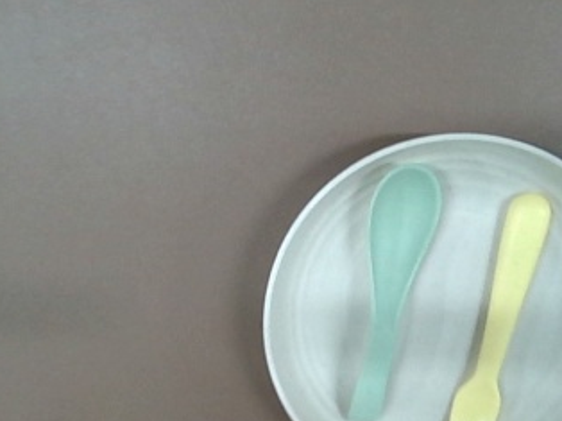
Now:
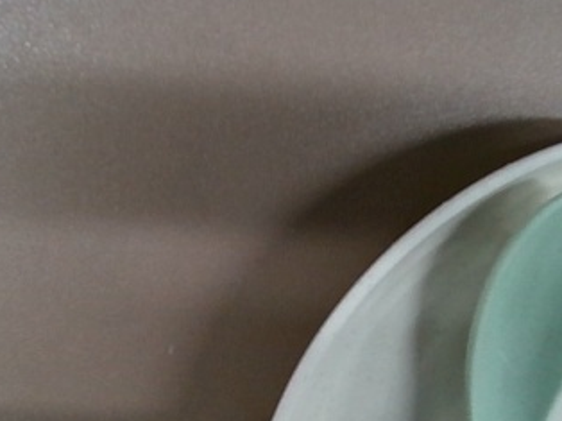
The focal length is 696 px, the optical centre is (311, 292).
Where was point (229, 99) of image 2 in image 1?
[255, 133]
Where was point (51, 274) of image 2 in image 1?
[184, 211]
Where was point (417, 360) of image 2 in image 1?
[351, 251]
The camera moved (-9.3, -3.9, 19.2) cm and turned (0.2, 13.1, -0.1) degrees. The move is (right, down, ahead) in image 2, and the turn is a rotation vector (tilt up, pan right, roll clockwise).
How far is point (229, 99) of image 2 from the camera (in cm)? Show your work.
In image 1: (255, 133)
Lens distortion: small
Corrected for the turn = (255, 133) rotated by (-0.2, -13.1, 0.1) degrees = (89, 128)
Disparity in x = 89 - 229 = -140 px
Pixels from centre = 89 - 311 = -222 px
Depth = (focal length * move right - pixels from centre * move ahead) / disparity = (696 * (-9.3) - (-222) * 19.2) / (-140) = (-6472.8 - (-4262.4)) / (-140) = -2210.4 / (-140) = 15.8 cm
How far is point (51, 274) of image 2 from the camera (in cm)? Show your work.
In image 1: (184, 211)
Lens distortion: small
Corrected for the turn = (184, 211) rotated by (-0.2, -13.1, 0.1) degrees = (9, 207)
Disparity in y = 207 - 274 = -67 px
Pixels from centre = 207 - 292 = -85 px
Depth = (focal length * move down - pixels from centre * move ahead) / disparity = (696 * (-3.9) - (-85) * 19.2) / (-67) = (-2714.4 - (-1632)) / (-67) = -1082.4 / (-67) = 16.2 cm
